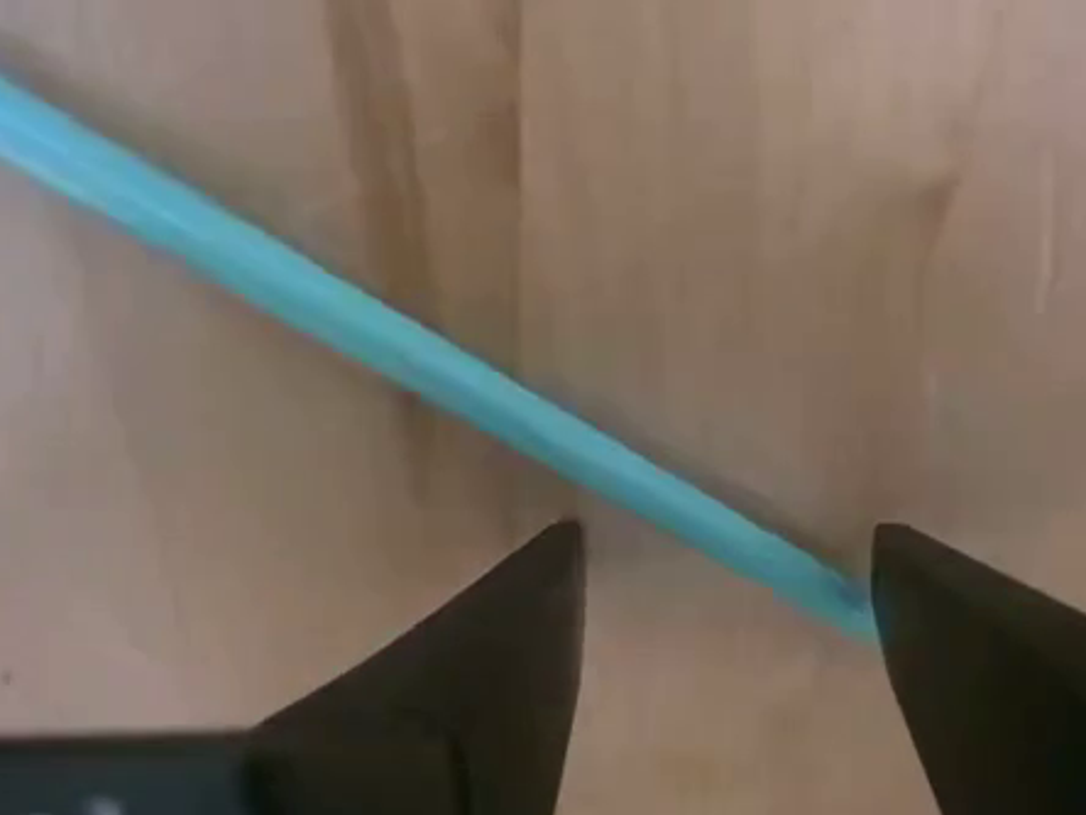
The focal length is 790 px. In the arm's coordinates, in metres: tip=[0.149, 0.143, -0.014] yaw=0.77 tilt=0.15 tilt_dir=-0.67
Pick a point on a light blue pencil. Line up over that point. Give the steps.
Light blue pencil: pixel (363, 331)
Where the gripper would land: (730, 576)
Offset right in the picture ≈ -0.039 m
Offset up in the picture ≈ 0.042 m
Picture right, in the arm's axes = (cos(yaw), sin(yaw)) = (cos(0.77), sin(0.77)) = (0.718, 0.696)
Picture up, in the arm's axes = (-sin(yaw), cos(yaw)) = (-0.696, 0.718)
Move = offset right × picture right + offset up × picture up = -0.039 × (0.718, 0.696) + 0.042 × (-0.696, 0.718) = (-0.057, 0.003) m
Goal = tip + move = (0.149, 0.143) + (-0.057, 0.003) = (0.092, 0.146) m
Distance to move = √((-0.057)² + 0.003²) = 0.057 m
Already lined up (within 0.02 m)? 0.057 ≥ 0.02, so no
